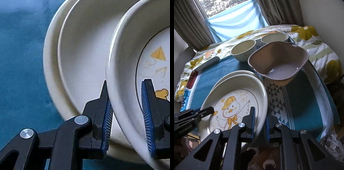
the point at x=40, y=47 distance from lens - 190 mm
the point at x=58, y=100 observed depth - 132 mm
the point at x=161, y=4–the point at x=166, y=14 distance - 10 mm
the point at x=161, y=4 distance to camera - 126 mm
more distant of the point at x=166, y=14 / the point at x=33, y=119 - The point at x=33, y=119
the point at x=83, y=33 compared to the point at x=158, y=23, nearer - The point at x=158, y=23
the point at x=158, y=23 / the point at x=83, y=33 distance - 68 mm
